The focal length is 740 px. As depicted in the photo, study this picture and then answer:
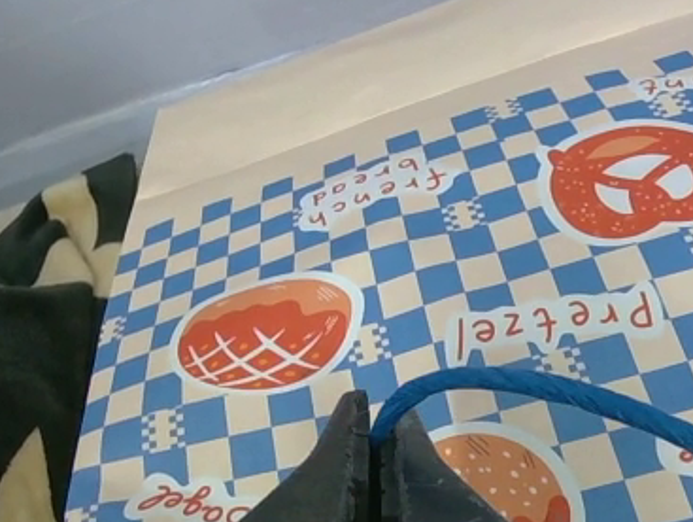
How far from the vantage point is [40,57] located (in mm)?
467

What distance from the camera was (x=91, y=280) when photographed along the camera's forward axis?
0.465 metres

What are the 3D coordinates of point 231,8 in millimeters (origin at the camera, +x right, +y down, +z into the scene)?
(-69, -151, 459)

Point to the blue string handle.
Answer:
(669, 435)

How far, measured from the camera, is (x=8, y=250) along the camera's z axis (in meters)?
0.480

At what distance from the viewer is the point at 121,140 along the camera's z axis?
1.706 ft

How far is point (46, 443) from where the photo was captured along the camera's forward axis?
0.386m

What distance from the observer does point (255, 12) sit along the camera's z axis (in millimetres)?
464

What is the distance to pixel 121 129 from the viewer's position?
1.700 feet

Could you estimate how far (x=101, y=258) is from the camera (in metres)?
0.473
